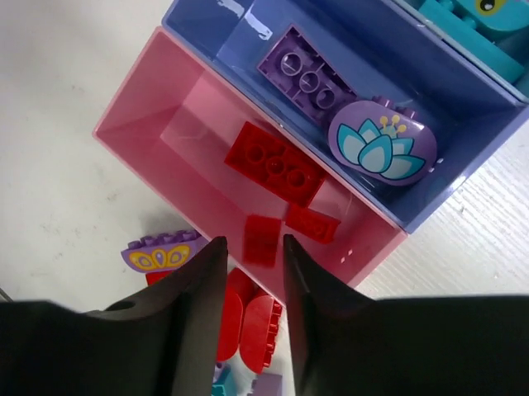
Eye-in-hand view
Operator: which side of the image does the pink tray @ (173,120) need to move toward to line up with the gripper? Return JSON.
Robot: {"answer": "right"}
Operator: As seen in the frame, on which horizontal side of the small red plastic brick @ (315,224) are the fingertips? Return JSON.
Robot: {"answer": "left"}
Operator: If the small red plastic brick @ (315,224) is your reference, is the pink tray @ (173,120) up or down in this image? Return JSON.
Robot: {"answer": "up"}
